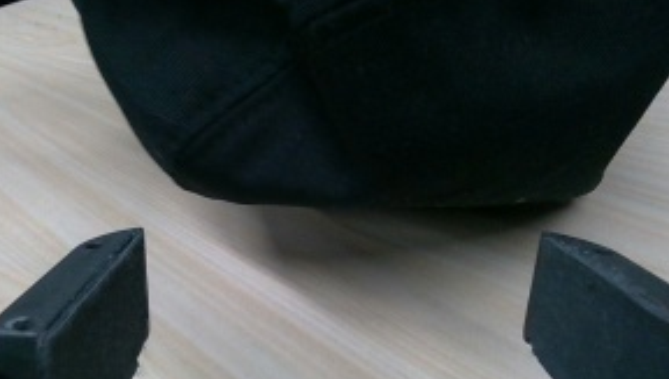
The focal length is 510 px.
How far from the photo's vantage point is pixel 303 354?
0.539 feet

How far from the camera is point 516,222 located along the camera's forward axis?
0.681ft

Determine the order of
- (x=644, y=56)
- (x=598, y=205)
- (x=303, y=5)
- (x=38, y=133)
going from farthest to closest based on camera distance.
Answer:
1. (x=38, y=133)
2. (x=598, y=205)
3. (x=644, y=56)
4. (x=303, y=5)

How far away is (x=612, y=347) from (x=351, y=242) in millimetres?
130

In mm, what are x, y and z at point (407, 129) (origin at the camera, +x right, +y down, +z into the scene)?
(19, -16, 141)

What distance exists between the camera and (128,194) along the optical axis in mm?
243

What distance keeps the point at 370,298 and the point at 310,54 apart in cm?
9.1

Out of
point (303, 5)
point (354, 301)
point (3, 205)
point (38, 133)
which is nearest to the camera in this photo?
point (303, 5)

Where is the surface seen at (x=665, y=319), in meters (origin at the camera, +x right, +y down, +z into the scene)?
(0.045, 0.018, 0.071)

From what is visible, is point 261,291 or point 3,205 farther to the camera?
point 3,205

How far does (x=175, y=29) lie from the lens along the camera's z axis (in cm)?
13.9

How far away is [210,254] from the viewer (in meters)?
0.205

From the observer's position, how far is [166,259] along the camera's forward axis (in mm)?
204

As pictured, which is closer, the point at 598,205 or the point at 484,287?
the point at 484,287

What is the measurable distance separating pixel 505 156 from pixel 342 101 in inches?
2.07

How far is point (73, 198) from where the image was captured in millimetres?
244

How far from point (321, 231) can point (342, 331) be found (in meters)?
0.052

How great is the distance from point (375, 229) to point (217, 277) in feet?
0.221

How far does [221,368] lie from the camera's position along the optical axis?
16.2 centimetres

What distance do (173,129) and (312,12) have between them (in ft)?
0.168

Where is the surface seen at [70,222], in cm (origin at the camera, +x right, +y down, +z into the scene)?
(-12.6, 1.5, 22.9)

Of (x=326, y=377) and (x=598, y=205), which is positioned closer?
(x=326, y=377)

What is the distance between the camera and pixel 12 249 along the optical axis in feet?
0.712
